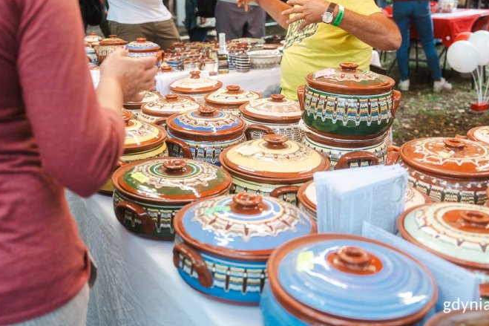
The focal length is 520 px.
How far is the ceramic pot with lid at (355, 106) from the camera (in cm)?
169.1
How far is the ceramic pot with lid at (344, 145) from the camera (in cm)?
175.0
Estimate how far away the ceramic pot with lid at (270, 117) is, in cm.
197.3
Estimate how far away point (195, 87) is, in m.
2.545
